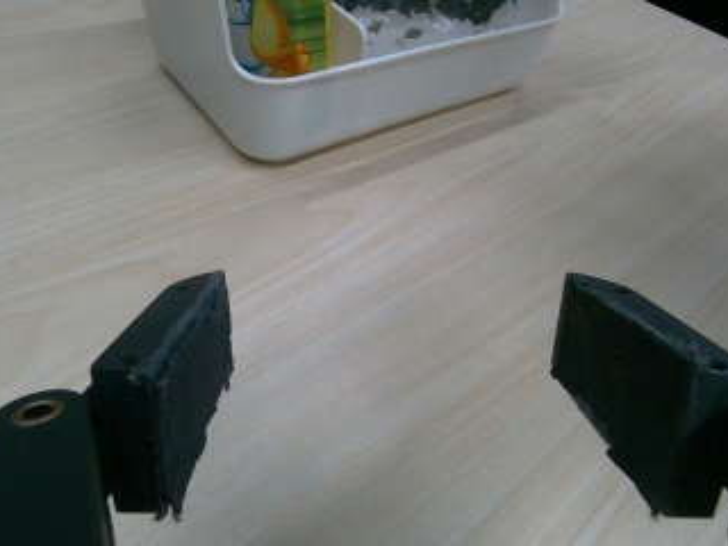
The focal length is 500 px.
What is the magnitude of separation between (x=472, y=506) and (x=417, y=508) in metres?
0.018

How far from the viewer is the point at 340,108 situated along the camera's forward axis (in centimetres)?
23.9

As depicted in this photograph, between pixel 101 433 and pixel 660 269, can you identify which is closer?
pixel 101 433

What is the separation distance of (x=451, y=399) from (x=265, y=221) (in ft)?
0.367

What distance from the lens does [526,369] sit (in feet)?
0.638

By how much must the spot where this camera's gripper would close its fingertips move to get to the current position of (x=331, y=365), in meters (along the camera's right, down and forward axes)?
(-0.019, 0.027, 0.069)

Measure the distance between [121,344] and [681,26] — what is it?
0.561 meters

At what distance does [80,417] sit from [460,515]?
0.421 feet

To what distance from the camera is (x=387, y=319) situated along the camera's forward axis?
0.655 feet

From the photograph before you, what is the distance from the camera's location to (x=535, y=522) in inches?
6.23

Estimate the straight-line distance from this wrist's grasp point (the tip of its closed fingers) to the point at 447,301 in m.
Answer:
0.101

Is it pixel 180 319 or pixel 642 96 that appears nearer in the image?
pixel 180 319

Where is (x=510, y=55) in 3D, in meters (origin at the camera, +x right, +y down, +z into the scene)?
(0.087, -0.129, 0.295)

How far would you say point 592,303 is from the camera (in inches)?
3.49

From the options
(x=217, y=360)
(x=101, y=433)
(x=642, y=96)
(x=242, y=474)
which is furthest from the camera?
(x=642, y=96)

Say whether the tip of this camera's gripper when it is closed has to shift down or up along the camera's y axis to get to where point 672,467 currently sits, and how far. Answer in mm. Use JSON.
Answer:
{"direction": "down", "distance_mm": 21}

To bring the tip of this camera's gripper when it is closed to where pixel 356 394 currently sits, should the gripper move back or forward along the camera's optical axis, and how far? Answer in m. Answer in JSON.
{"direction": "forward", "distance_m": 0.063}

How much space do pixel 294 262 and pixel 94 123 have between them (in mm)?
136

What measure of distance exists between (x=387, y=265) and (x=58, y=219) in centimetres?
14.3

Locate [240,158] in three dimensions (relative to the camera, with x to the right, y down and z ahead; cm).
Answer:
(-6.3, -5.8, 24.9)

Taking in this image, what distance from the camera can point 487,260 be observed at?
0.229 metres

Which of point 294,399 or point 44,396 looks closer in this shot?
point 44,396

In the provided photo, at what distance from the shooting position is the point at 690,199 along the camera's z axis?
0.285m

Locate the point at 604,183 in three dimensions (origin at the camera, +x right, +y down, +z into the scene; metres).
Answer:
(0.136, -0.051, 0.283)

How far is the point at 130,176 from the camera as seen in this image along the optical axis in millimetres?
229

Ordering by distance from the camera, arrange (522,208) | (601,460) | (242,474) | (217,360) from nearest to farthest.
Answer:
1. (217,360)
2. (242,474)
3. (601,460)
4. (522,208)

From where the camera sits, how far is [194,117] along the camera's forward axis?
10.43 inches
